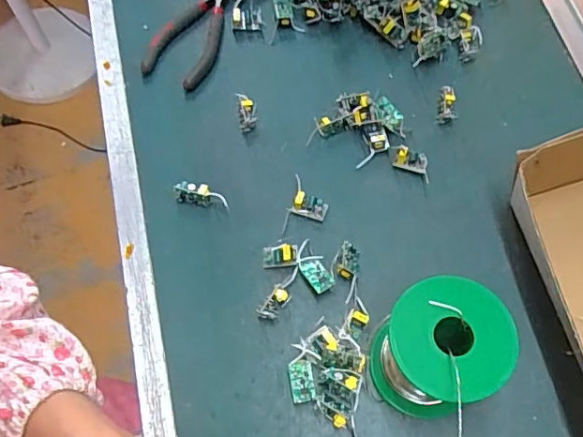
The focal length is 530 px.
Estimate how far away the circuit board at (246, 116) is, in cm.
41.3
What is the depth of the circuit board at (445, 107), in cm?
42.3
